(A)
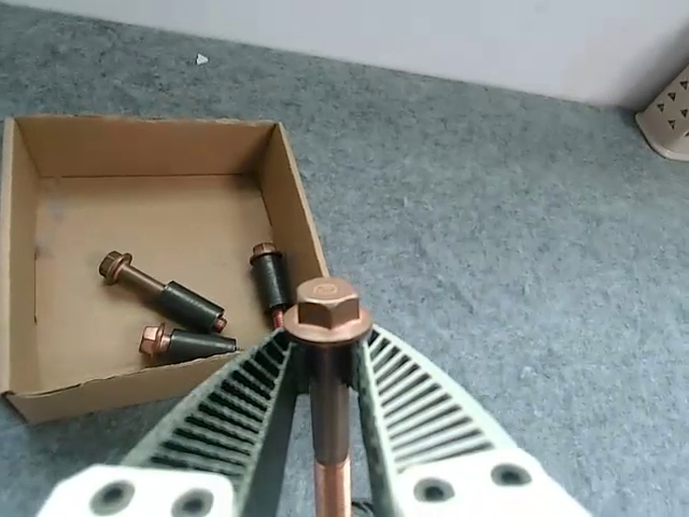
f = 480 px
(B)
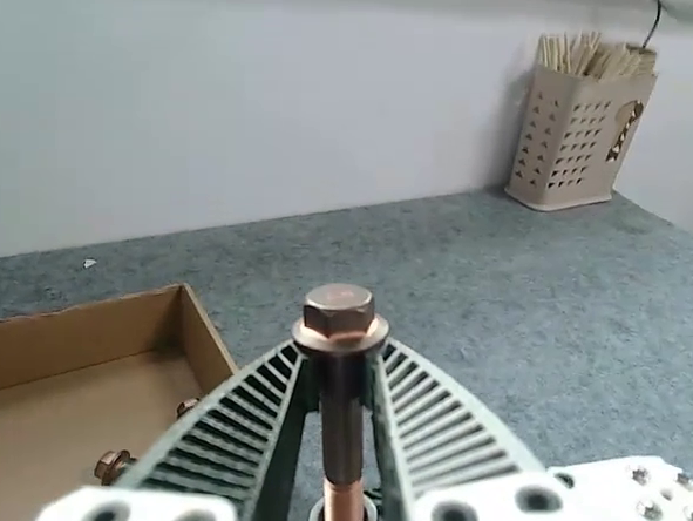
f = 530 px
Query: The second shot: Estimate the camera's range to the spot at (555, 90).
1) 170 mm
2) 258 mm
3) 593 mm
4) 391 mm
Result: 3
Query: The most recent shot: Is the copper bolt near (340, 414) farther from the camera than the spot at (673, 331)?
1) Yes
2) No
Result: 2
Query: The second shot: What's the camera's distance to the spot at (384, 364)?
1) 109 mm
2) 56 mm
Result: 1
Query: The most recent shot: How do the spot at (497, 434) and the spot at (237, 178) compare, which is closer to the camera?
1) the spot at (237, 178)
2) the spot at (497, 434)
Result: 2
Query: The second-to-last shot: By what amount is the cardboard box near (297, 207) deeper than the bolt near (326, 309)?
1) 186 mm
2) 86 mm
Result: 1
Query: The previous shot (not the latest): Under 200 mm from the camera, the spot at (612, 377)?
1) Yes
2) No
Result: 2
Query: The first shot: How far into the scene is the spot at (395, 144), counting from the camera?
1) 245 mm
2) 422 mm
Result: 2
